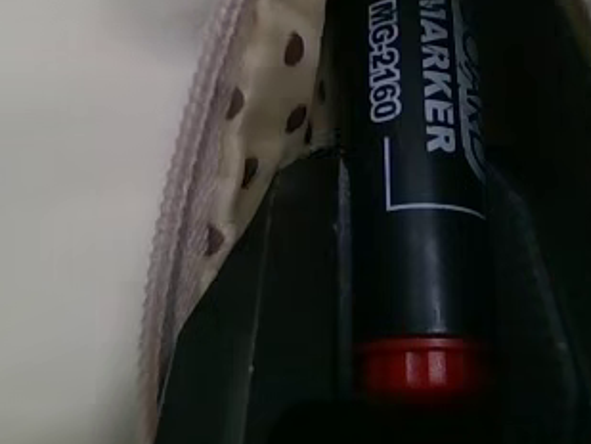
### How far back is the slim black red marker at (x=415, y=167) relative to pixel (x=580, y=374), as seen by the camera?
My estimate is 2.2 centimetres.

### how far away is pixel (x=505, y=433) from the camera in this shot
Pixel (x=505, y=433) sits about 6.9 centimetres away.

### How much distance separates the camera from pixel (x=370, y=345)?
It's about 7.6 centimetres away.

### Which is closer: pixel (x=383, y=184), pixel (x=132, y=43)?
Pixel (x=383, y=184) is closer.

